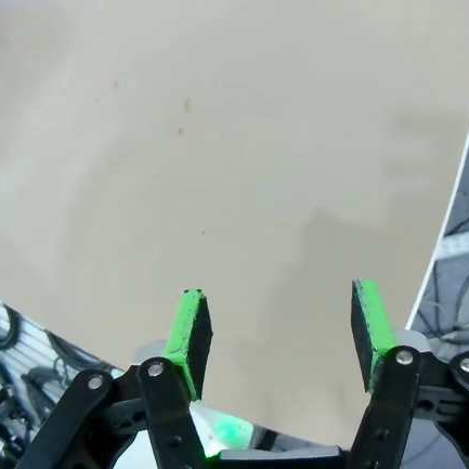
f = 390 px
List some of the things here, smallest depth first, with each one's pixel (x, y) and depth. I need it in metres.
- black cable: [70, 355]; 0.586 m
- black cable: [35, 380]; 0.636 m

